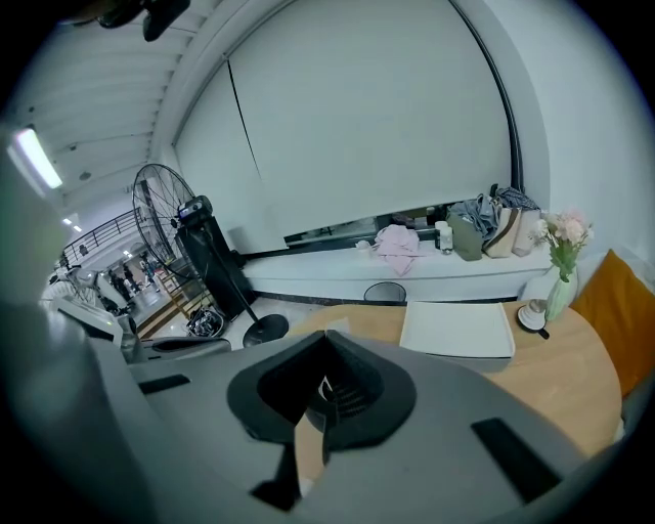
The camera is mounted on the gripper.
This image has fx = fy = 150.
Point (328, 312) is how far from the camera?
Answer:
Roughly 21.4 inches.
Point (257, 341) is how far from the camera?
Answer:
Roughly 40.6 inches.
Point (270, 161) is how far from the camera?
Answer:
Roughly 38.7 inches.
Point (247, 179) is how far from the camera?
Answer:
Roughly 45.1 inches.
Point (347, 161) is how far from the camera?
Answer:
Roughly 31.7 inches.
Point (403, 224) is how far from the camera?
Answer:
Roughly 41.3 inches.
